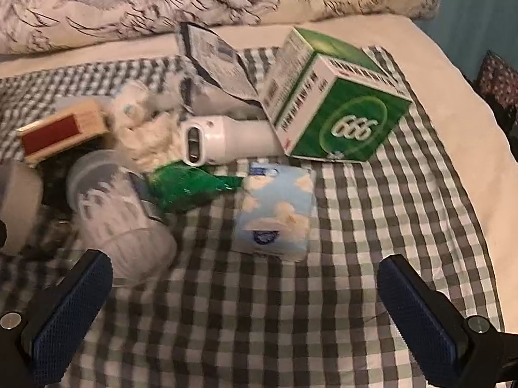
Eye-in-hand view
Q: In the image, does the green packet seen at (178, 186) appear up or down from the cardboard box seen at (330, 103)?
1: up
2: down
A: 2
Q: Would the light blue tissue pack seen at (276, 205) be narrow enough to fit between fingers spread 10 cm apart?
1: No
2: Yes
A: 2
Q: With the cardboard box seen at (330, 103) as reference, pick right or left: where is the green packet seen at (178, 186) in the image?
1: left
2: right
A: 1
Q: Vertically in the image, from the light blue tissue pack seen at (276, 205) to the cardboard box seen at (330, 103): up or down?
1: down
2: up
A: 2
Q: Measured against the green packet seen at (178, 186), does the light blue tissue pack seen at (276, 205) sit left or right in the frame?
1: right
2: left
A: 1
